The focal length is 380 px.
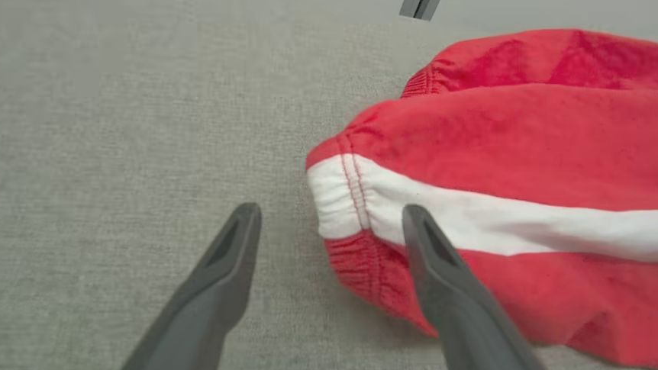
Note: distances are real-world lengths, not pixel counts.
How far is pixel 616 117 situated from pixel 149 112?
25.1 cm

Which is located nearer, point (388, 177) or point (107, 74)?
point (388, 177)

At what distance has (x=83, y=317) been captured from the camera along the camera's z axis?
0.135 m

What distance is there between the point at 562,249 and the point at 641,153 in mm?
81

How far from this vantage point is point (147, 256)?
0.503 ft

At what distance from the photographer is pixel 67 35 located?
24.1cm

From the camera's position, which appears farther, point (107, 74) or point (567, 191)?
point (107, 74)

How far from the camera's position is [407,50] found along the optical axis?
314mm

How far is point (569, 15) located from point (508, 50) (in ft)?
2.072

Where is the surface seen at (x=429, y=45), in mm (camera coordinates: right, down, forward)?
(91, -126, 333)

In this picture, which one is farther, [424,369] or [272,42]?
[272,42]

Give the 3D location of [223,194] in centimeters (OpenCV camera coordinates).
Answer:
(-5.0, 0.4, 18.0)

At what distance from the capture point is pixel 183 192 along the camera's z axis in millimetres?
176

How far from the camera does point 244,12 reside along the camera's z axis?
309 mm

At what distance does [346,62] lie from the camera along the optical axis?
27.9 cm

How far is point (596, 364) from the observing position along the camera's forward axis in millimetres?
167

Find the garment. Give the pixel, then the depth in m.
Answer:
(580, 148), 0.181 m

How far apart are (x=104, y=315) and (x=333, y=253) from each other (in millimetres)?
87
